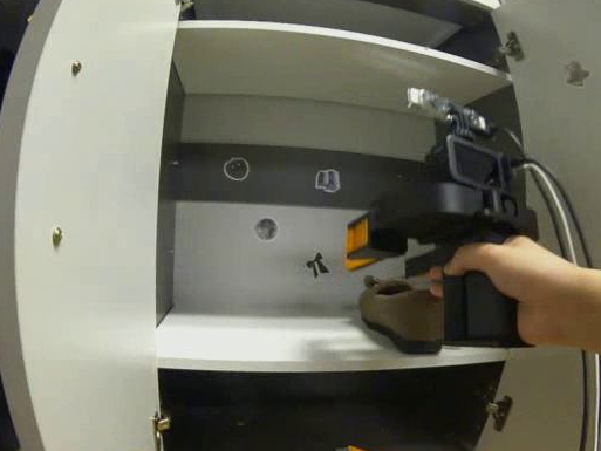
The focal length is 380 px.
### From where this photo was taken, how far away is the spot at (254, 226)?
Approx. 27.2 inches

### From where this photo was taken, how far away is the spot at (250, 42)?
Approx. 18.1 inches

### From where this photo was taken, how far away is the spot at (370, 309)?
Approx. 21.0 inches

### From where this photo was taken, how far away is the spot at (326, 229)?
Approx. 28.2 inches

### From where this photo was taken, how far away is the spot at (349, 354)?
Approx. 16.6 inches

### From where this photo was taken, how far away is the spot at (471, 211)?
Approx. 9.2 inches

